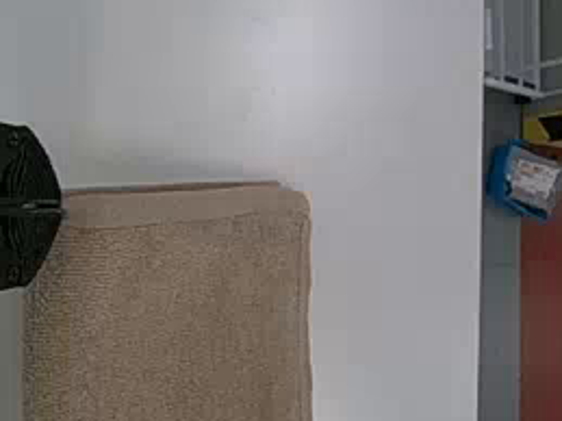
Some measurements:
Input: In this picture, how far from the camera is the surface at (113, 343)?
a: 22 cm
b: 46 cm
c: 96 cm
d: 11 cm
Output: a
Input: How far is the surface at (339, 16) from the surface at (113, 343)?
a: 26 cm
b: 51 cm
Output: a
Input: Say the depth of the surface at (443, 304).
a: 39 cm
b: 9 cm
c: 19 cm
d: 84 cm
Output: a
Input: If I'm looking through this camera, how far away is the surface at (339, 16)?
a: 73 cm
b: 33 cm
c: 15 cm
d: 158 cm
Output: b
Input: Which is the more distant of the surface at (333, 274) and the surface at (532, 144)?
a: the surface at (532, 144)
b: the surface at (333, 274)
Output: a
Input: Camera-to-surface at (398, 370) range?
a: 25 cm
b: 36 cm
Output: b
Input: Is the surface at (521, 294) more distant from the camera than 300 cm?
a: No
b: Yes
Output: a
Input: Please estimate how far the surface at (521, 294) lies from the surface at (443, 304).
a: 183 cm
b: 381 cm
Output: a
